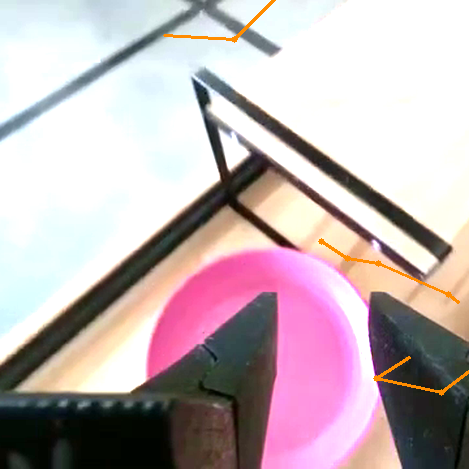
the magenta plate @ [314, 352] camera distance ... 372 millimeters
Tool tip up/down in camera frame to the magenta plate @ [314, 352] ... down
